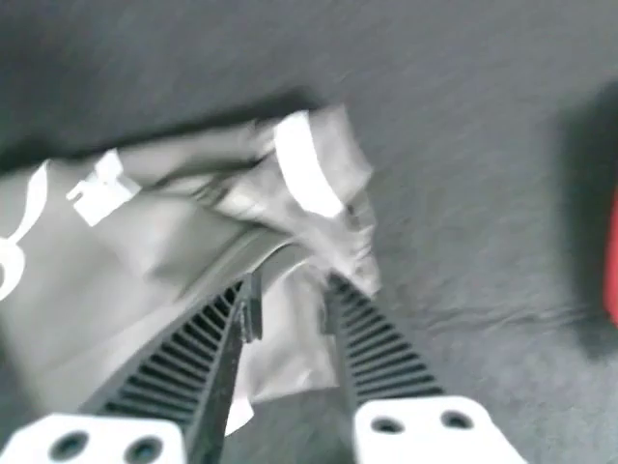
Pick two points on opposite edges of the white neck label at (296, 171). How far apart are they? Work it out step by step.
True span ≈ 1.9 cm
Opposite edges: (283, 177), (319, 163)
Span in the image = √((319 − 283)² + (177 − 163)²) = 39 px
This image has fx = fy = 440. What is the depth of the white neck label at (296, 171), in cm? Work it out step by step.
Distance from the camera = focal length × true span / span in the image = 440 × 1.9 / 39 = 21.4 cm
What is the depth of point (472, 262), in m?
0.225
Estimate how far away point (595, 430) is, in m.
0.225
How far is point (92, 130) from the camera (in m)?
0.225
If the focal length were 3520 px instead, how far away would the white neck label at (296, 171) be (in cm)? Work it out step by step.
Distance from the camera = focal length × true span / span in the image = 3520 × 1.9 / 39 = 171.5 cm
